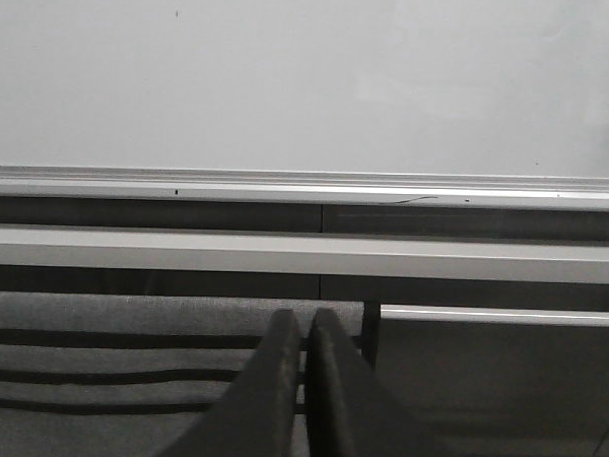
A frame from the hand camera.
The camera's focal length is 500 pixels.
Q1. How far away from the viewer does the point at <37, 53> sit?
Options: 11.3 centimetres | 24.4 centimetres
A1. 24.4 centimetres

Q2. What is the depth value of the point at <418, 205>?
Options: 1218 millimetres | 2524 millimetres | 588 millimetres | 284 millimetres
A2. 284 millimetres

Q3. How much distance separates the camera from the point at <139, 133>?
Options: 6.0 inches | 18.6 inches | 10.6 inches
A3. 10.6 inches

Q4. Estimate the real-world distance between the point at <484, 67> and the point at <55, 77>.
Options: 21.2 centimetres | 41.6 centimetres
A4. 21.2 centimetres

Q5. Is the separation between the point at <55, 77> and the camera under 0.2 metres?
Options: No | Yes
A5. No

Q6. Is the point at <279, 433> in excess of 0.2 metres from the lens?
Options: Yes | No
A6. No

